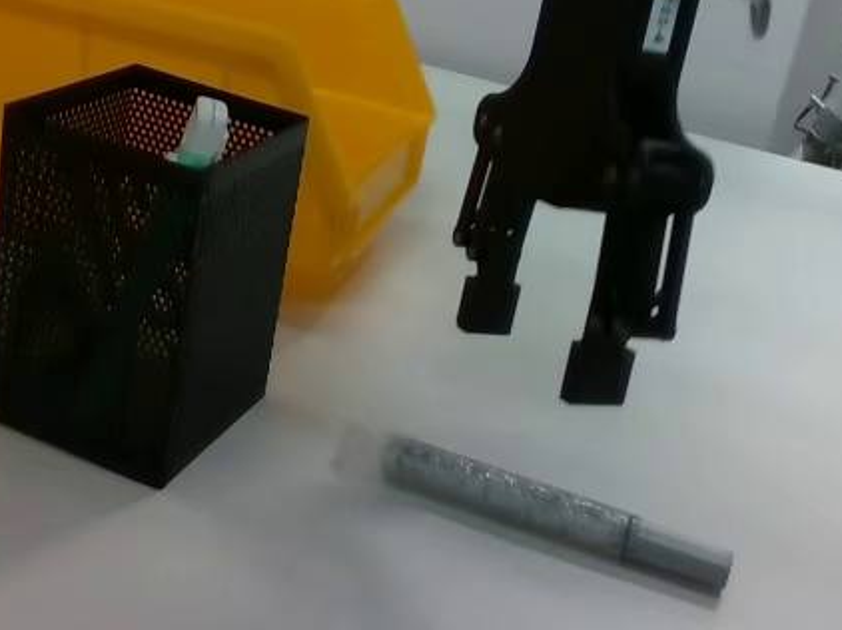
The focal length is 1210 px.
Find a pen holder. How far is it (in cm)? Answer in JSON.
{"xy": [138, 262], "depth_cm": 36.4}
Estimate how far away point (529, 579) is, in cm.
37.3
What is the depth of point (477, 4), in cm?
93.0
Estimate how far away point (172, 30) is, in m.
0.47
